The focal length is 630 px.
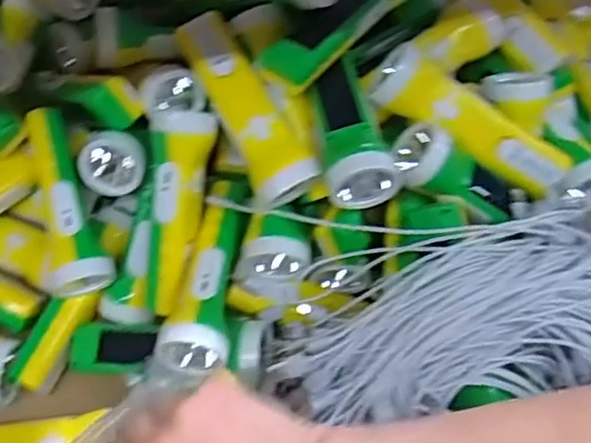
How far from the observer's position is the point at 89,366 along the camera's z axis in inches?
20.52

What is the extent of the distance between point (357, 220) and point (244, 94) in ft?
0.443

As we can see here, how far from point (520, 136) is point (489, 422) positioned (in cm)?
27.7

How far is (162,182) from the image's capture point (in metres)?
0.490

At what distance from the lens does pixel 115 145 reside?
19.81 inches

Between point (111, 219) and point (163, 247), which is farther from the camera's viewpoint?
point (111, 219)

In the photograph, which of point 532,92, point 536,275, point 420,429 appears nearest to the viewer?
point 420,429

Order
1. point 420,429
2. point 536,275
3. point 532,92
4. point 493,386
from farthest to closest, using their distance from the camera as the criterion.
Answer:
point 532,92, point 493,386, point 536,275, point 420,429

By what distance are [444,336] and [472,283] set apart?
0.133ft

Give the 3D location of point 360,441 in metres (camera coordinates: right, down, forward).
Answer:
(0.029, 0.103, 0.311)

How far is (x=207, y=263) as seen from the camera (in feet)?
1.633

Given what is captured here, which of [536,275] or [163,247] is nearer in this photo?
[536,275]

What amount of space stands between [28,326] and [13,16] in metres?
0.279

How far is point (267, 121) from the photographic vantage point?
18.93 inches

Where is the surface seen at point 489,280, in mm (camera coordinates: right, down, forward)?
(129, 39, 442)

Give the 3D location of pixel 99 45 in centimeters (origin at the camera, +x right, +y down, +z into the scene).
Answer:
(-16.8, -15.1, 51.4)

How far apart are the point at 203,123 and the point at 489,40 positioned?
258 mm

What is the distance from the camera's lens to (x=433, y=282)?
44.8cm

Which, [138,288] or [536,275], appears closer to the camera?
[536,275]

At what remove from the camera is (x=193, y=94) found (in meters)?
0.523

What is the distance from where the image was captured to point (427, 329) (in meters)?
0.436

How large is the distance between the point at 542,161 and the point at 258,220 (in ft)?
0.753

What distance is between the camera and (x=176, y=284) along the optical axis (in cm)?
50.3
